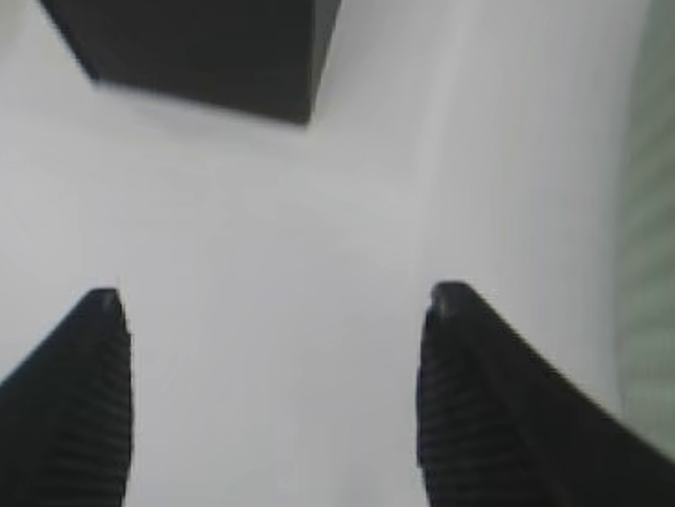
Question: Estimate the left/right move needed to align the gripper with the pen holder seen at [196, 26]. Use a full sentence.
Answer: The off-center distance of the pen holder from the gripper centerline is 1.6 centimeters left.

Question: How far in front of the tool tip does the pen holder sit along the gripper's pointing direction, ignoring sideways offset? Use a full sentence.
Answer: Ignoring sideways offset, the pen holder is ahead of the fingertips along the tool axis by 10.7 centimeters.

